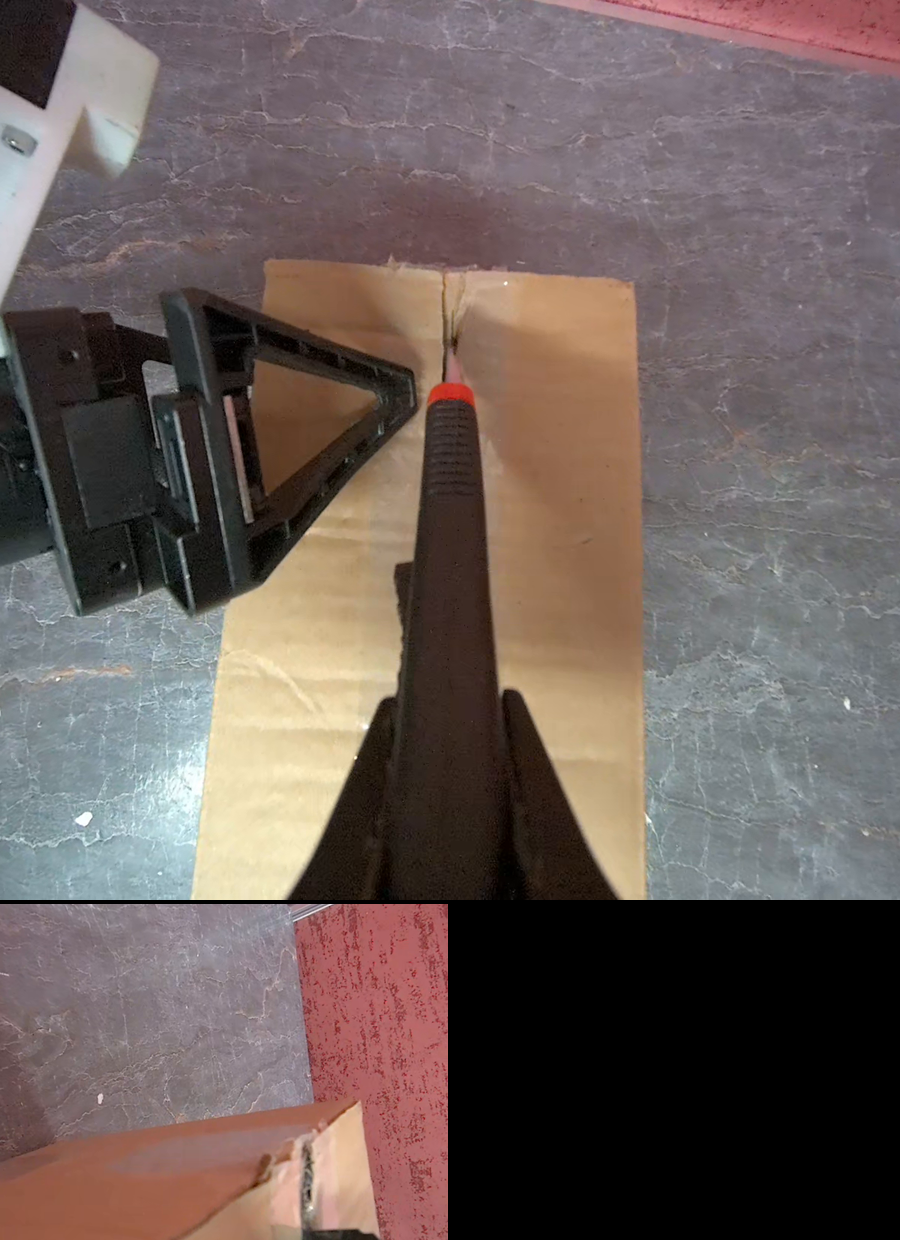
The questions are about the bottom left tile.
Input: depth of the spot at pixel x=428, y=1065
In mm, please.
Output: The spot at pixel x=428, y=1065 sits about 675 millimetres away.
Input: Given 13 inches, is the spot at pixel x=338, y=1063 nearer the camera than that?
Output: No
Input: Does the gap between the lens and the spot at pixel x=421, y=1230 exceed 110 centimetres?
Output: No
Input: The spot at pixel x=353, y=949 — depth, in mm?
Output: Roughly 731 millimetres.
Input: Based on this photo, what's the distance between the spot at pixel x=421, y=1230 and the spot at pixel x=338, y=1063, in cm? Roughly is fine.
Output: Around 25 centimetres, point to point.
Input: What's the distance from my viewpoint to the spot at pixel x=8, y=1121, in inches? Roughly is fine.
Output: That's 8 inches.
